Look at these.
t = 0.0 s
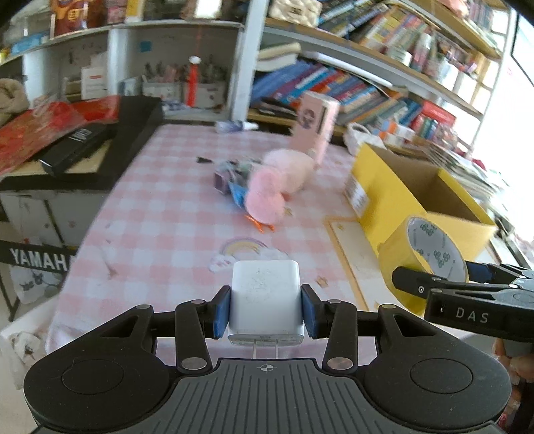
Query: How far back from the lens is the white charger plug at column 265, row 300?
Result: 129 millimeters.
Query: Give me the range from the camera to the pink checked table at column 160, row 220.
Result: 333 millimeters.
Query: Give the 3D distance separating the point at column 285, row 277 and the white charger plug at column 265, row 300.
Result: 18 millimeters.
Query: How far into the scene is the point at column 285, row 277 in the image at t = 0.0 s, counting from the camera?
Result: 138 millimeters.
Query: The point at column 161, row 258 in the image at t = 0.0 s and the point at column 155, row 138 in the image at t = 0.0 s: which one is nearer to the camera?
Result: The point at column 161, row 258 in the image at t = 0.0 s.
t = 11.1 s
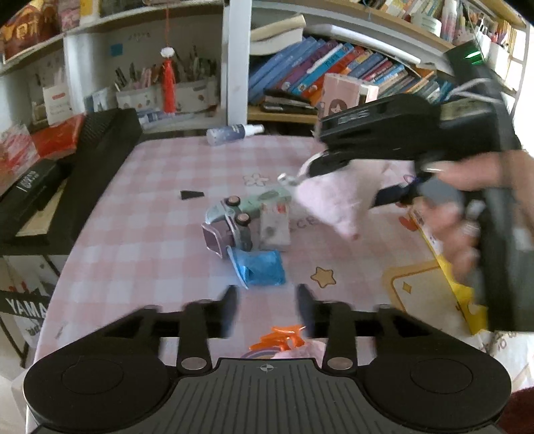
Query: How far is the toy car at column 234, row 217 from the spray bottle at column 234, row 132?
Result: 272 millimeters.
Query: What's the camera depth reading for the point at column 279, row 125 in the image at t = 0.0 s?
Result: 686 millimeters.
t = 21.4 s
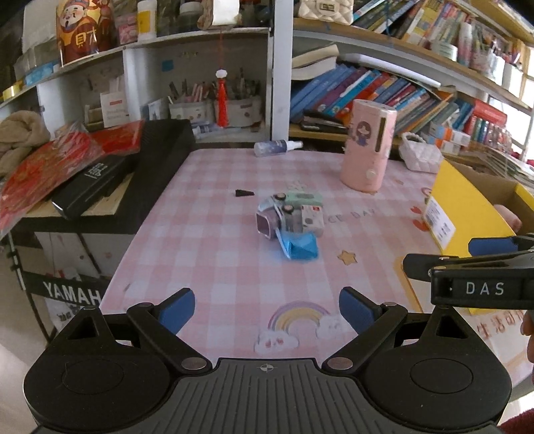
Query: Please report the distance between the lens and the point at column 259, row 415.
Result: 43 millimeters.
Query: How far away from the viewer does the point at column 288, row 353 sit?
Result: 208 millimeters.
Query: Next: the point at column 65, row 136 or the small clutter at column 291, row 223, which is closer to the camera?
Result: The small clutter at column 291, row 223.
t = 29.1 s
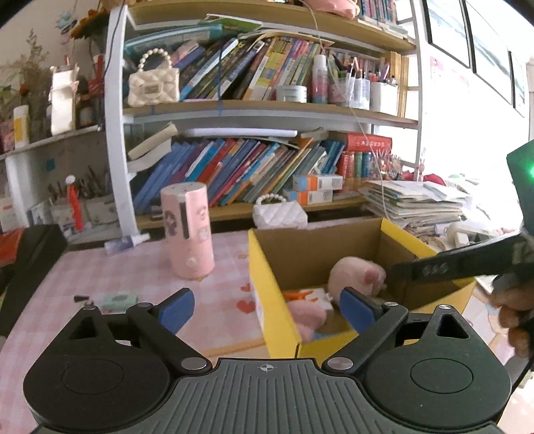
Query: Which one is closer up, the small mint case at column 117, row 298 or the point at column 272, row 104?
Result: The small mint case at column 117, row 298.
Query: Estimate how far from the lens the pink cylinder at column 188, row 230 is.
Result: 394 millimeters.
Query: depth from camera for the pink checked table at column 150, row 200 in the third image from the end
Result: 313 millimeters.
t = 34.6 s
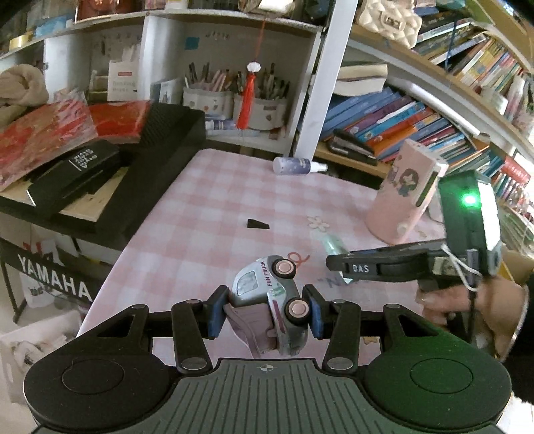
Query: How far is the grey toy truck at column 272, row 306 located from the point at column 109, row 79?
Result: 704 millimeters.
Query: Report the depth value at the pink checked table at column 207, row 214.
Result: 340 millimeters.
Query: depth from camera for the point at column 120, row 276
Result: 233 millimeters.
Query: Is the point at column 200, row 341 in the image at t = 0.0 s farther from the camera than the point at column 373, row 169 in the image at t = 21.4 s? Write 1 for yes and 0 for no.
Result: 0
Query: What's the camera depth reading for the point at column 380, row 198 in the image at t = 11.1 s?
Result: 238 millimeters.
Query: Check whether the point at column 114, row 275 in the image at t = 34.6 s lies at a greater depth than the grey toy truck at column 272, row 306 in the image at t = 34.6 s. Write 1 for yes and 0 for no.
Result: 1
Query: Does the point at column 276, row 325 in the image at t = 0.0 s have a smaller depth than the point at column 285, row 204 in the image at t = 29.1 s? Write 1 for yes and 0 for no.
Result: 1
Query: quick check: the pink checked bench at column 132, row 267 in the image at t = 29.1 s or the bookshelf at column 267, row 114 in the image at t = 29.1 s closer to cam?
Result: The pink checked bench.
